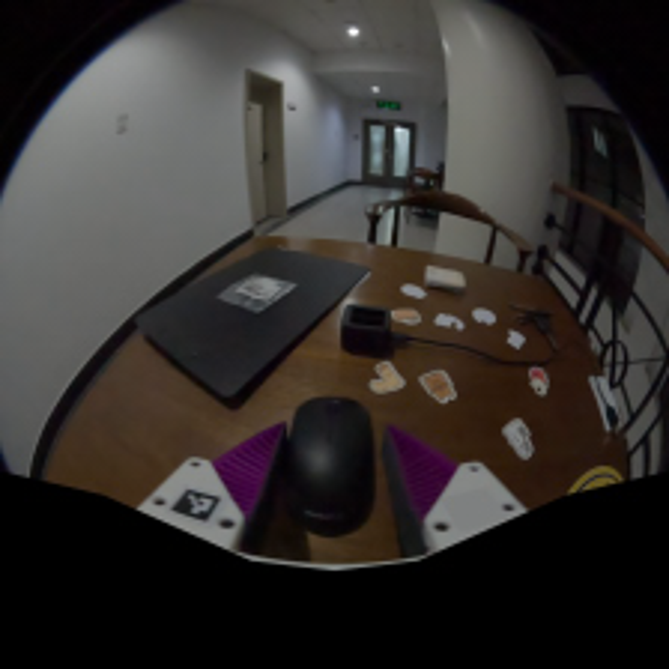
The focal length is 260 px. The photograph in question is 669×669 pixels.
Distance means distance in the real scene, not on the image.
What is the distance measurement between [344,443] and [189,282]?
7.720 feet

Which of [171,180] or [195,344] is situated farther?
[171,180]

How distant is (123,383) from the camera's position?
234 mm

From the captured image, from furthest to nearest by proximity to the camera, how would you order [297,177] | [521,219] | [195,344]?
[297,177], [521,219], [195,344]

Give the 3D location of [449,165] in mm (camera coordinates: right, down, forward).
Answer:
(704, -1033, 1244)

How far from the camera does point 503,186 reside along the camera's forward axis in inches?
38.47

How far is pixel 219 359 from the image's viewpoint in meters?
0.25

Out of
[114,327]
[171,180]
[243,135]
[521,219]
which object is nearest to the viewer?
[521,219]

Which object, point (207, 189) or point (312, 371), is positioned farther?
point (207, 189)

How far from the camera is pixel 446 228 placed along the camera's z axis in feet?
5.05

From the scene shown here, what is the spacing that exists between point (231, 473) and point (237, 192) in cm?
289.1

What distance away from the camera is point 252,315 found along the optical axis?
12.56 inches

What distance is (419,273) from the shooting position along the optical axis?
0.44m

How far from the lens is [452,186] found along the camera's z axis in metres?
1.29

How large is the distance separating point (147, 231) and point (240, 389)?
1919mm

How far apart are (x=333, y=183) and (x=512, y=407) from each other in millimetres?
5992

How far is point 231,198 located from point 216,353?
262.8 centimetres

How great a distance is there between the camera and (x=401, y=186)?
19.122 feet

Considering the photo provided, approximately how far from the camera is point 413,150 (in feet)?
16.60

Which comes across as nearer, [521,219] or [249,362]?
[249,362]

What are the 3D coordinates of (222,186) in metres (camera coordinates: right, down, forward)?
(-1.094, -1.430, 2.076)

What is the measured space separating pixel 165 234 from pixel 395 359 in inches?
81.92

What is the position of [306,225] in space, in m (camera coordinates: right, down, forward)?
(-0.382, -1.429, 3.242)
